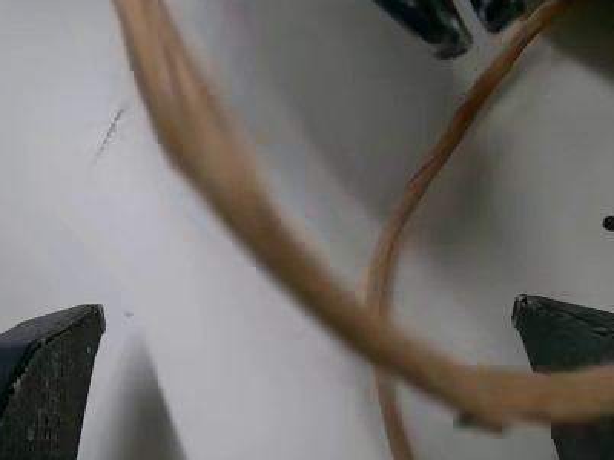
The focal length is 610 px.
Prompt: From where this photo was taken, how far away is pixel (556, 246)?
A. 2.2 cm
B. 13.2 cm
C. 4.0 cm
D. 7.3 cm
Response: B

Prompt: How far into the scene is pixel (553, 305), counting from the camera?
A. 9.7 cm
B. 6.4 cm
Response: A

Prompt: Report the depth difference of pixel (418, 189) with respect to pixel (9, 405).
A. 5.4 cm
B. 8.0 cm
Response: B

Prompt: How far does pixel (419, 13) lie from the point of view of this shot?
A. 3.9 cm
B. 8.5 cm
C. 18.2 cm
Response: B

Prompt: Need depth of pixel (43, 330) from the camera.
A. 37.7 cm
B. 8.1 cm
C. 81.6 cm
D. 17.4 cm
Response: B

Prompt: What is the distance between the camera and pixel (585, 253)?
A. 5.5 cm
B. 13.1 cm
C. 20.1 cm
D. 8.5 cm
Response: B

